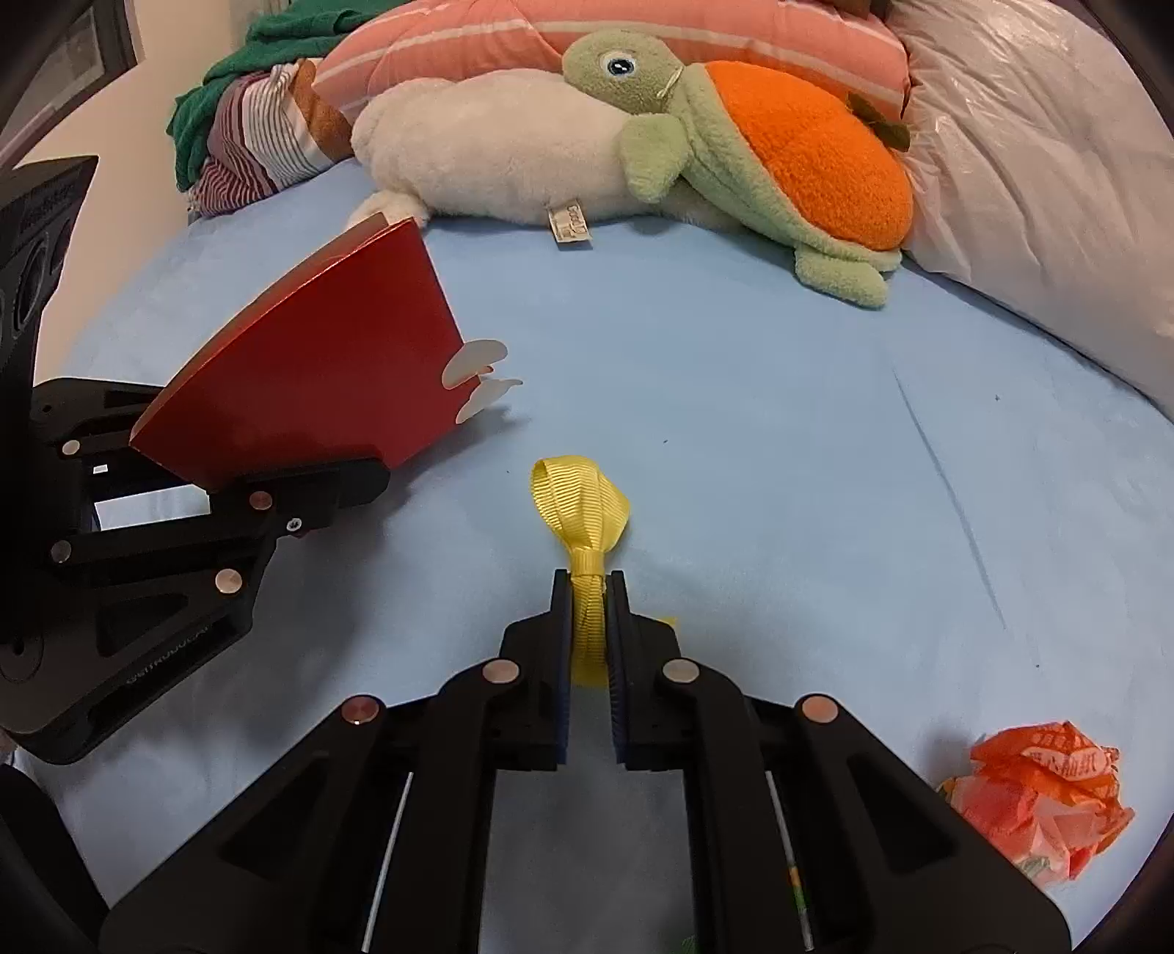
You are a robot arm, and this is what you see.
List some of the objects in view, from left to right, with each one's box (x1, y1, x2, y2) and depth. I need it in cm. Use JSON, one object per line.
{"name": "white plush toy", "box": [348, 69, 738, 230], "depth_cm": 21.2}
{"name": "green turtle plush toy", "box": [563, 29, 913, 307], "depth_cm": 17.5}

